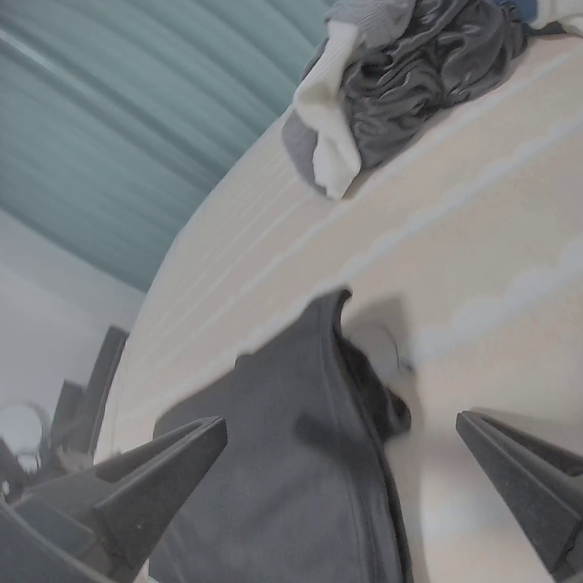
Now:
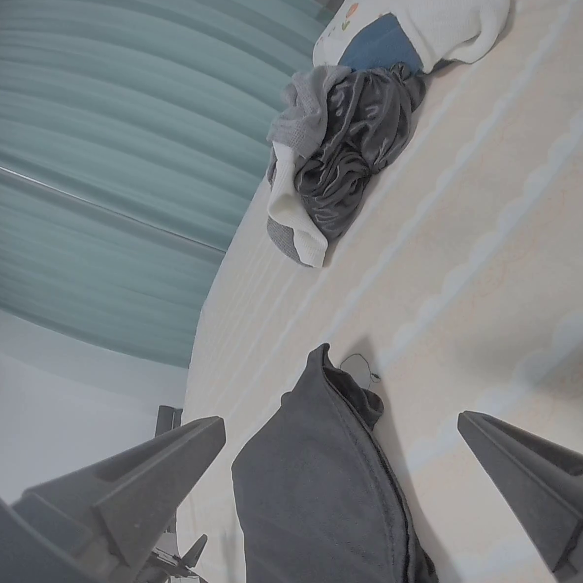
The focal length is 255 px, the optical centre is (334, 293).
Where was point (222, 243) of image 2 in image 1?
[217, 172]
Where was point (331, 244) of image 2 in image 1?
[363, 172]
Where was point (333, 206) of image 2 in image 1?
[385, 118]
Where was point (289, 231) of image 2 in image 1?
[313, 137]
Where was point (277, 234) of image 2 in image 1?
[294, 140]
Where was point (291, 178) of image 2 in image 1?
[342, 66]
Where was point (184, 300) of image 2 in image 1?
[161, 222]
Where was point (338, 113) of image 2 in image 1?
[425, 19]
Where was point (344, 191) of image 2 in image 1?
[406, 108]
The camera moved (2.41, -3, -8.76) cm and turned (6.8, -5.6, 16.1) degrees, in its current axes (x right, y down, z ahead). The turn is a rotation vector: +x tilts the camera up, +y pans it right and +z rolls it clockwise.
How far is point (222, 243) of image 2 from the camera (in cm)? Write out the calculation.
Match in image 1: (217, 172)
Lens distortion: too large to triangulate
Estimated depth ≈ 170.7 cm
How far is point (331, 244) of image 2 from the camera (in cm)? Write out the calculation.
Match in image 1: (363, 172)
Lens distortion: too large to triangulate
Estimated depth ≈ 33.2 cm
